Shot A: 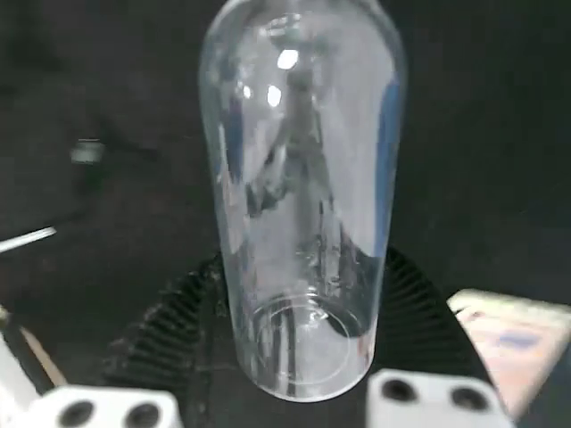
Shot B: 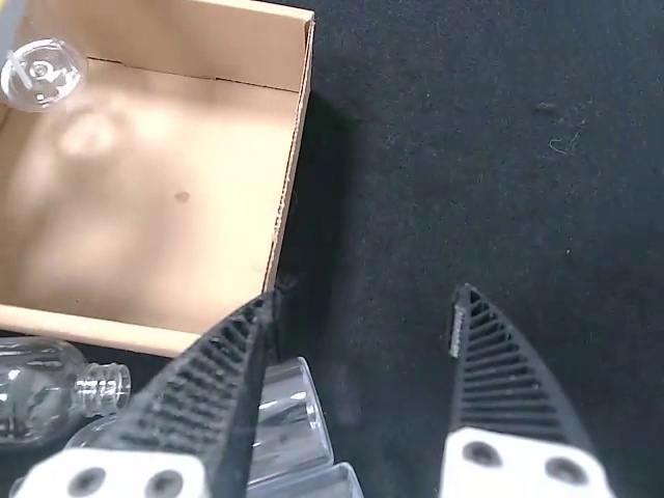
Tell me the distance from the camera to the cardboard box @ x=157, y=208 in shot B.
Roughly 23cm.
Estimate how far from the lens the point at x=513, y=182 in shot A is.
Roughly 19cm.
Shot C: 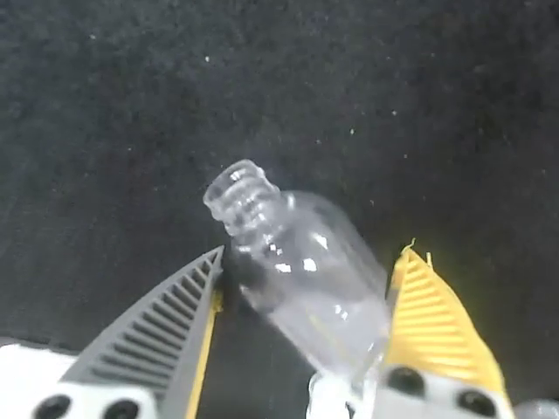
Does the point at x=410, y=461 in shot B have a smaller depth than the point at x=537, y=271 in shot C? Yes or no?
No.
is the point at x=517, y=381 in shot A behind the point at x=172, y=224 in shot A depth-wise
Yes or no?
Yes.
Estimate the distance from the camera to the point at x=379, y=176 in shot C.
Roughly 13cm.
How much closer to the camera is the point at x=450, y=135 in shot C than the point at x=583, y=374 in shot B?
9cm.
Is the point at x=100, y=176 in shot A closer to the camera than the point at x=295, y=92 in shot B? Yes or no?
Yes.
